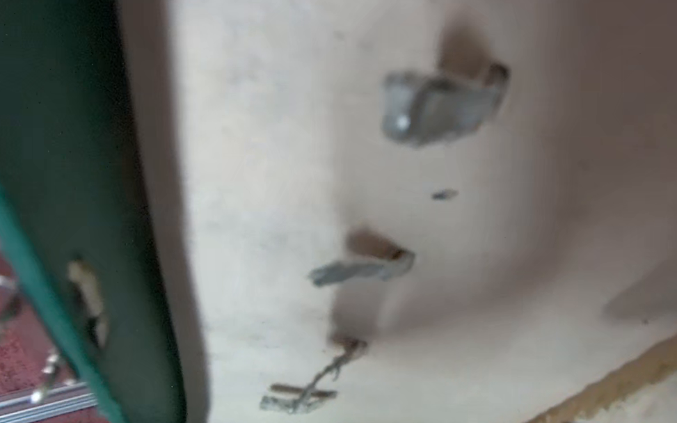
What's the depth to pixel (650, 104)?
I'd say 5.6 cm.
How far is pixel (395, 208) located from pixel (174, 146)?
Around 3.4 cm.
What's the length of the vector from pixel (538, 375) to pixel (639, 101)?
About 9.3 cm apart.
